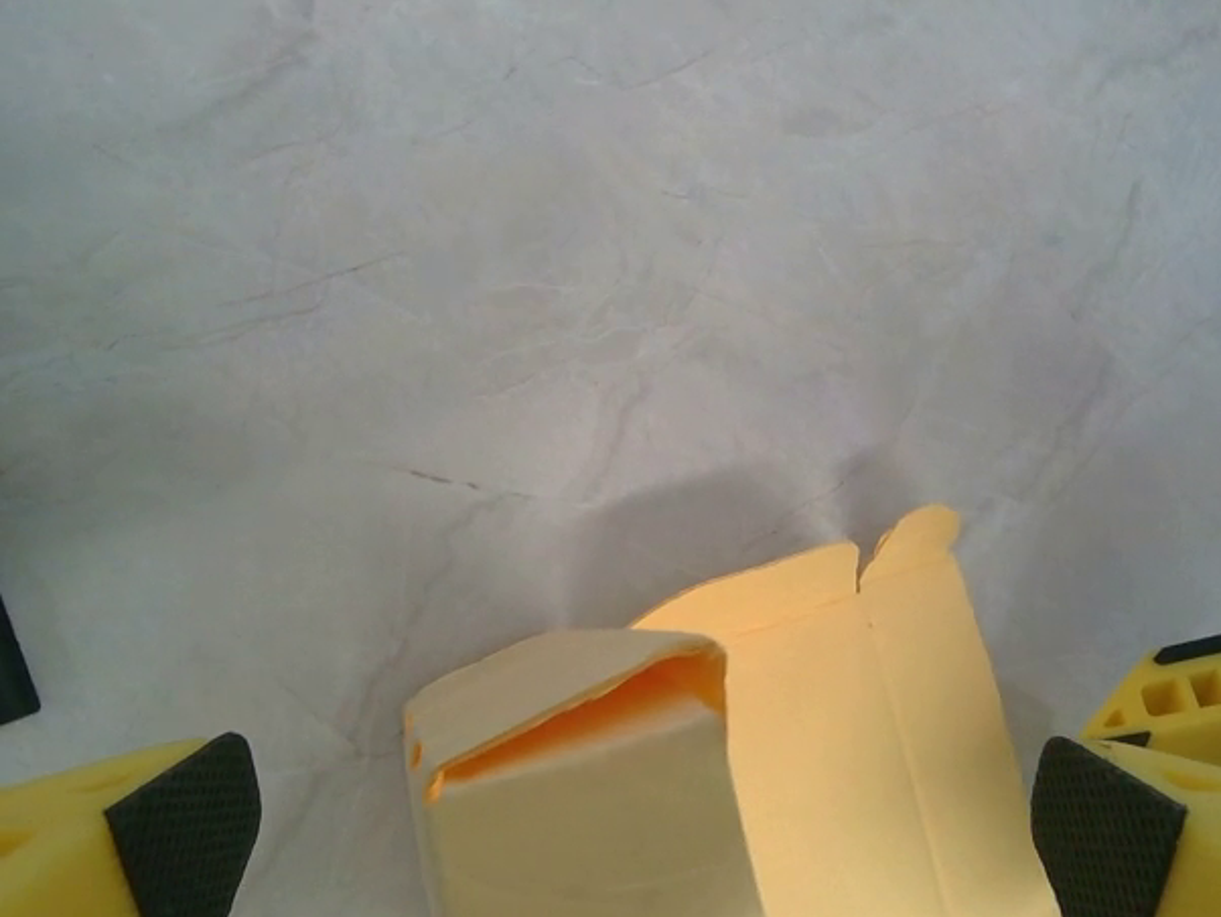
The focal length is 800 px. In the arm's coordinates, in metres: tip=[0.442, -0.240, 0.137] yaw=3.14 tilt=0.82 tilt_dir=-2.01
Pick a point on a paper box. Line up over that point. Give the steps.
Paper box: at (763, 773)
Where the gripper would land: (617, 777)
Gap right in the image: about 0.090 m
Gap up in the image: about -0.012 m
Image right, in the arm's axes = (cos(yaw), sin(yaw)) = (cos(3.14), sin(3.14)) = (-1.000, 0.002)
Image up, in the arm's axes = (-sin(yaw), cos(yaw)) = (-0.002, -1.000)
Move = gap right * image right + gap up * image up = 0.090 * (-1.000, 0.002) + (-0.012) * (-0.002, -1.000) = (-0.090, 0.012) m
Target = tip + move = (0.442, -0.240) + (-0.090, 0.012) = (0.352, -0.228) m
Distance to move = sqrt((-0.090)^2 + 0.012^2) = 0.091 m
Lined up to begin with (within 0.02 m)? 0.091 >= 0.02, so no
